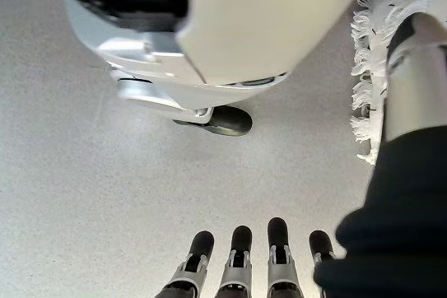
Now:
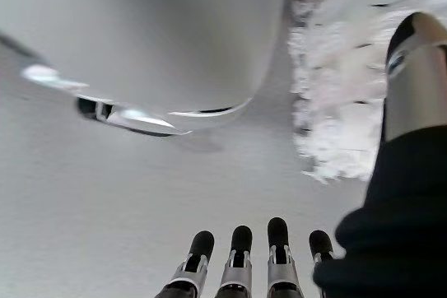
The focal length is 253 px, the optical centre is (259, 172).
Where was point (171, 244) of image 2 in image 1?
[180, 236]
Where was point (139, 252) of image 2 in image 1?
[147, 242]
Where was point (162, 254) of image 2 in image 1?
[170, 245]
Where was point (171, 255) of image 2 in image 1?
[179, 247]
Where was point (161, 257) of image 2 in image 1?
[169, 248]
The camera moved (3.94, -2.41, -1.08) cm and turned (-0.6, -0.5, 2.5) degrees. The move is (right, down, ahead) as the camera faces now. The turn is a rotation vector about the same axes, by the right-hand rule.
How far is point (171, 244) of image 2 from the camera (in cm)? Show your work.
Match in image 1: (180, 236)
Lens distortion: small
Without the rotation = (180, 236) rotated by (0.6, 0.5, -2.5) degrees = (185, 236)
Disparity in x = 185 - 171 = 14 px
Pixels from centre = 185 - 259 = -74 px
Depth = (focal length * move right - pixels from centre * move ahead) / disparity = (253 * 3.94 - (-74) * (-1.08)) / 14 = (996.82 - 79.92) / 14 = 916.9 / 14 = 65.5 cm
